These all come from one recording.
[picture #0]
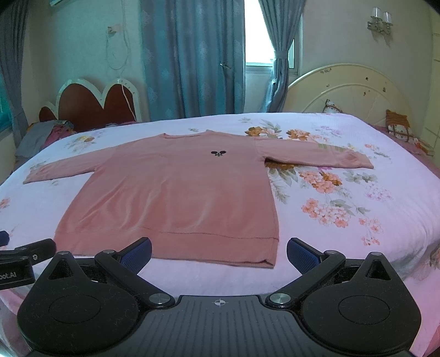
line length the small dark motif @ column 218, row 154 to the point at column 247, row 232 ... 31.8 cm
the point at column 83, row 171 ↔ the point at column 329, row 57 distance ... 198.5 cm
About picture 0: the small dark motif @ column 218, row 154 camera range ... 60.4 cm
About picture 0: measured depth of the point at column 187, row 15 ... 117.1 cm
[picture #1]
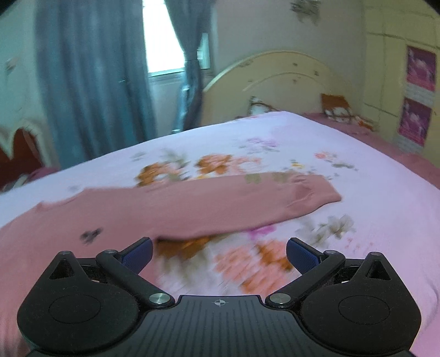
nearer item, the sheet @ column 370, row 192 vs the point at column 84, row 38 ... the sheet @ column 370, row 192
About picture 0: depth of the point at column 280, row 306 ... 5.4 cm
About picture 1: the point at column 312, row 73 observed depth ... 152.1 cm
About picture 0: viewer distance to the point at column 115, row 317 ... 4.5 cm
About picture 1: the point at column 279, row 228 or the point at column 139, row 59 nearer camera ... the point at column 279, row 228
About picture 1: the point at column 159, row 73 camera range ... 123.6 cm
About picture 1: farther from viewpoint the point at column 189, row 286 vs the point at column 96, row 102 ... the point at column 96, row 102
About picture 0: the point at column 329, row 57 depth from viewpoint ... 135.3 cm
